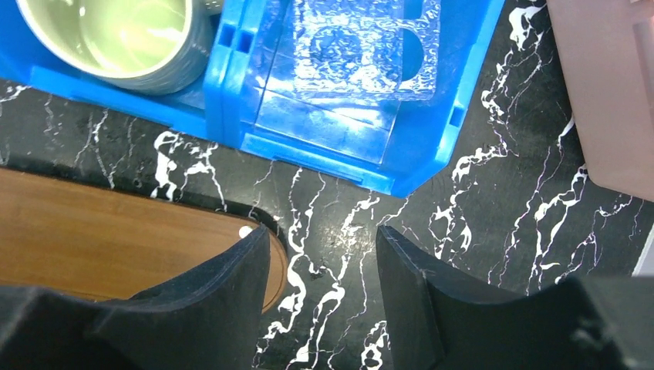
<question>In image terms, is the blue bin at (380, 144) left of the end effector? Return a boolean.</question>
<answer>False</answer>
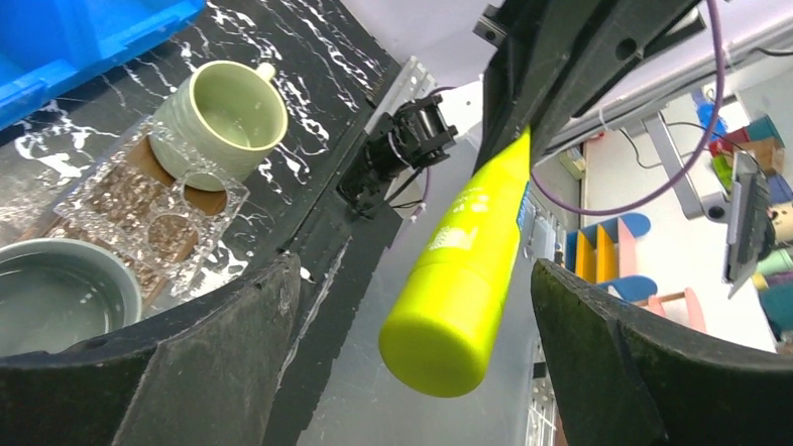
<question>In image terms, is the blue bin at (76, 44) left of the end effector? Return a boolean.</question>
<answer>True</answer>
